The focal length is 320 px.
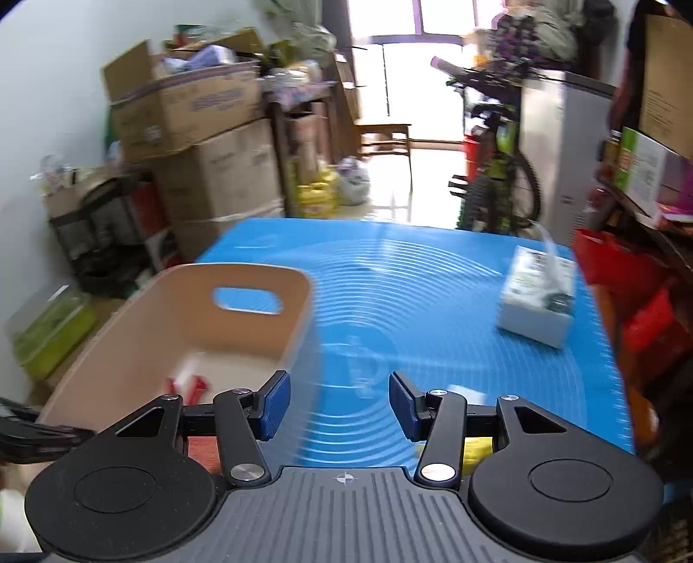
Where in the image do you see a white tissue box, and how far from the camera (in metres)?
[537, 299], 0.318 metres

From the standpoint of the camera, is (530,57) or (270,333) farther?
(530,57)

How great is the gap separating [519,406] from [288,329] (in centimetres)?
27.4

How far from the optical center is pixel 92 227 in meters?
0.945

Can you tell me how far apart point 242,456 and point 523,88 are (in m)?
2.031

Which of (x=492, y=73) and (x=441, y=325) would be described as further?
(x=492, y=73)

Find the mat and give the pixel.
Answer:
(433, 303)

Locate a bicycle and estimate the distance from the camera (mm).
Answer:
(503, 173), 825 mm

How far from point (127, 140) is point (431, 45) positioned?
270.0 cm

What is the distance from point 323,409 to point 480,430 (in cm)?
24.1

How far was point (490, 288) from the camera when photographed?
0.422 m

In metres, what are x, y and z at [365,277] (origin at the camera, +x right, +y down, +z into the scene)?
(0.030, -0.043, 0.470)

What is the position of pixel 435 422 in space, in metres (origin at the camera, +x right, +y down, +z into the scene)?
(0.024, 0.030, 0.078)

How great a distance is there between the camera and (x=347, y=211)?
168.6cm

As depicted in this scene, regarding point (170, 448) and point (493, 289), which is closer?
point (170, 448)

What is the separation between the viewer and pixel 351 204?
1.743 m

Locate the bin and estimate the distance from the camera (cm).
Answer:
(195, 312), 35.5 cm

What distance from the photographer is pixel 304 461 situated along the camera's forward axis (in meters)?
0.264

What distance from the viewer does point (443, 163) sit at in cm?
233.6

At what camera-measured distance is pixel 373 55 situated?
7.430 feet

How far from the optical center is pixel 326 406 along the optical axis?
0.311 metres
